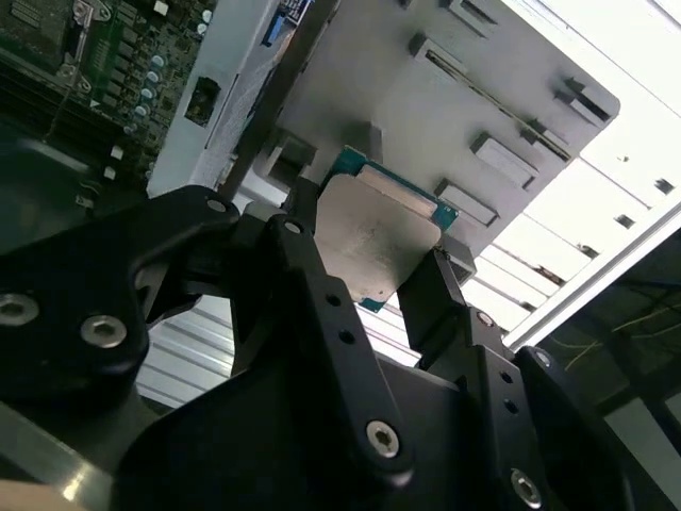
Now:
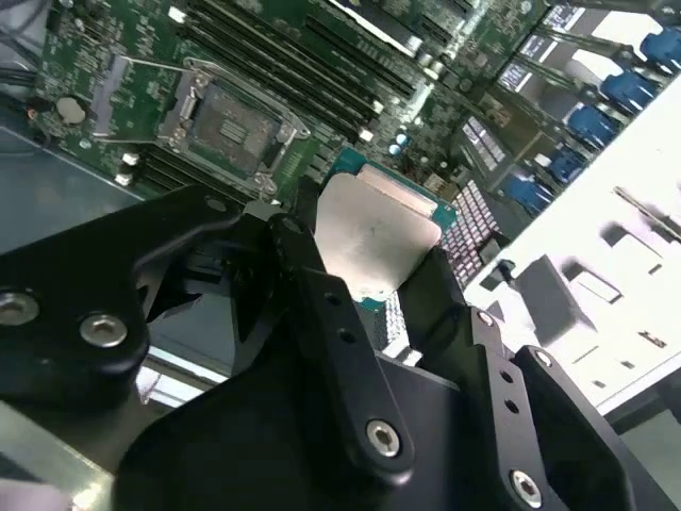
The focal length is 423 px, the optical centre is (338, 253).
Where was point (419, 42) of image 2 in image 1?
out of view
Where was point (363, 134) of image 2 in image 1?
[156, 6]
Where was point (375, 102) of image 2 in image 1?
out of view
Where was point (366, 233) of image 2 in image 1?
moved
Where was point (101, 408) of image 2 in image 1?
on the gripper
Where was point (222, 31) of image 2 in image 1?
out of view
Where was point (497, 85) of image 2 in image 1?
out of view
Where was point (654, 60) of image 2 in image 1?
out of view
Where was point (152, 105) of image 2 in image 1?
out of view
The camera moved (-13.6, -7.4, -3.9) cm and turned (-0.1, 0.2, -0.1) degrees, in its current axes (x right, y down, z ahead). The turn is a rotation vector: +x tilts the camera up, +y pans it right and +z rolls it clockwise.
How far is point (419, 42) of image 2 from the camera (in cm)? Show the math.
Same point in image 1: out of view, so can't triangulate
Depth ≈ 23.3 cm
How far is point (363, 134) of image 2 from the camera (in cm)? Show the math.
Same point in image 1: (156, 6)
Lens distortion: small
With the camera's turn undone = (156, 6) rotated by (0.1, -0.2, 0.1) degrees = (154, 4)
Parallax in x = 154 − 363 = -209 px
Pixels from centre = 154 − 338 = -184 px
Depth = (focal length × move right − pixels from centre × move ahead) / parallax = (423 × (-13.6) − (-184) × (-3.9)) / (-209) = (-5752.8 − 717.6) / (-209) = -6470.4 / (-209) = 31.0 cm
